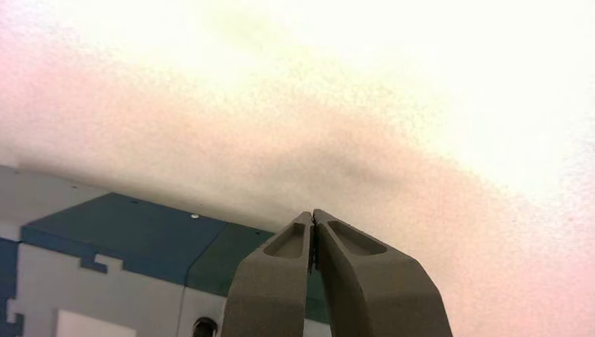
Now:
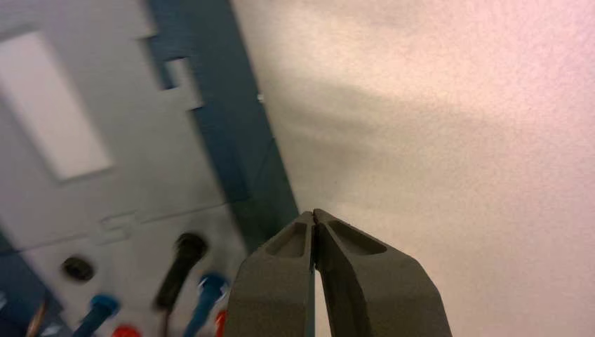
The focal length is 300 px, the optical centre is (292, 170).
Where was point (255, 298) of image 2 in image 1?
on the gripper
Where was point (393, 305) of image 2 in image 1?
on the gripper
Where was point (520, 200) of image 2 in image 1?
out of view
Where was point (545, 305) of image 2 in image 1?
out of view
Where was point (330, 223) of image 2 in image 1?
on the gripper
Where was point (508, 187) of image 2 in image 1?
out of view
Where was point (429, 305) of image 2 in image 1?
on the gripper
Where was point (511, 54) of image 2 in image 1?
out of view
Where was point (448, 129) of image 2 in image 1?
out of view
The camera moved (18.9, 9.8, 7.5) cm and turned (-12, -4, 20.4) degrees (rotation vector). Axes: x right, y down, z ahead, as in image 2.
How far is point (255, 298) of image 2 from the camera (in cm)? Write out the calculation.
Match in image 1: it moves with the camera, so can't triangulate
Depth ≈ 7.0 cm
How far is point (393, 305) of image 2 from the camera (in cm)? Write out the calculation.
Match in image 1: it moves with the camera, so can't triangulate
Depth ≈ 7.0 cm
